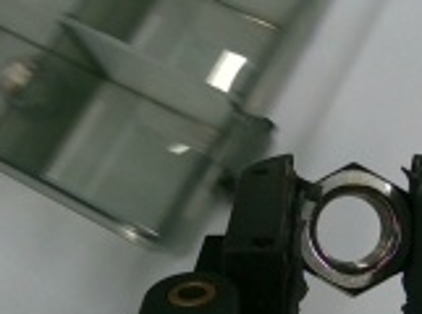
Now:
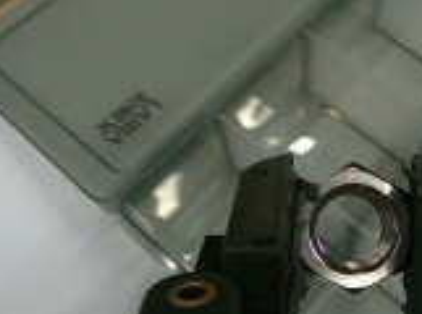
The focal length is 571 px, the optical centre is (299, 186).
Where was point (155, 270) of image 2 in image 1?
out of view
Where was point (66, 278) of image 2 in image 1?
out of view
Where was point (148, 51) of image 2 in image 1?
out of view
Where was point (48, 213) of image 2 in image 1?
out of view
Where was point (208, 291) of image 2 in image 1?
on the gripper
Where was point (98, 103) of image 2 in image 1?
out of view
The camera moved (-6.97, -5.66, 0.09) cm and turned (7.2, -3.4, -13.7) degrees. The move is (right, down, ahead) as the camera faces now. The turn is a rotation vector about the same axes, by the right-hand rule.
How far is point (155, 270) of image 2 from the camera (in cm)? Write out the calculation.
Same point in image 1: out of view, so can't triangulate
Depth ≈ 22.4 cm
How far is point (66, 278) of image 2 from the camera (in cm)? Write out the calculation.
Same point in image 1: out of view, so can't triangulate
Depth ≈ 22.3 cm
